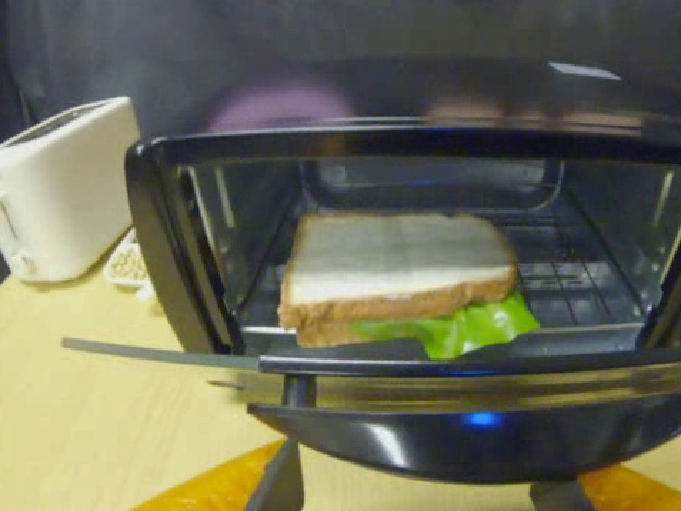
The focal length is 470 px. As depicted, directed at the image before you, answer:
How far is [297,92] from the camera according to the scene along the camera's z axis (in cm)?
24.7

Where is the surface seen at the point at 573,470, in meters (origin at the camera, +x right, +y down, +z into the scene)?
(0.058, 0.065, 0.099)

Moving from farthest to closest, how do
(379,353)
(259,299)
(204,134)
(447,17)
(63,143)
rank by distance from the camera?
1. (447,17)
2. (63,143)
3. (259,299)
4. (379,353)
5. (204,134)

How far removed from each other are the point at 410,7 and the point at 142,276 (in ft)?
1.68

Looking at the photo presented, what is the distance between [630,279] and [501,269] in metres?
0.11

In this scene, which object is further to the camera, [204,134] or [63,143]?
[63,143]

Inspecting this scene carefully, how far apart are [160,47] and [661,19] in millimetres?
762

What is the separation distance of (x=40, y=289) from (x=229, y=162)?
36.6 cm

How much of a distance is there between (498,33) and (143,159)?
1.865 ft

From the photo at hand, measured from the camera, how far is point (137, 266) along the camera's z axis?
40.7 centimetres

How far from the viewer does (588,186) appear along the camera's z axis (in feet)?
1.07

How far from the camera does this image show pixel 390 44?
1.948 ft

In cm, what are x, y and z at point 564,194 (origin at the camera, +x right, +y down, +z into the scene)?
(19.8, -6.4, 38.1)

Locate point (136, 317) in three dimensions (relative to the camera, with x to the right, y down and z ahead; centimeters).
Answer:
(-17.5, 5.8, 36.8)

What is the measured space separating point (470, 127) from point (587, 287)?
18.4cm

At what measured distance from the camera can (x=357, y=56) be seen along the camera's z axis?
0.61 m

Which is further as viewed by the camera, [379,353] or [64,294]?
[64,294]

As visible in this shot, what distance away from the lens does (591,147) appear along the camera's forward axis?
0.17 meters

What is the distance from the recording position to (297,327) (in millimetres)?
215

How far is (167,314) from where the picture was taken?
237mm

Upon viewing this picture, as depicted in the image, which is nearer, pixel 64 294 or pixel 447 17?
pixel 64 294

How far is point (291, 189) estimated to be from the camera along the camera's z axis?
1.213 ft

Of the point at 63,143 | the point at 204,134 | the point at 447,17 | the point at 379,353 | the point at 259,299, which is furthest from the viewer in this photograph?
the point at 447,17
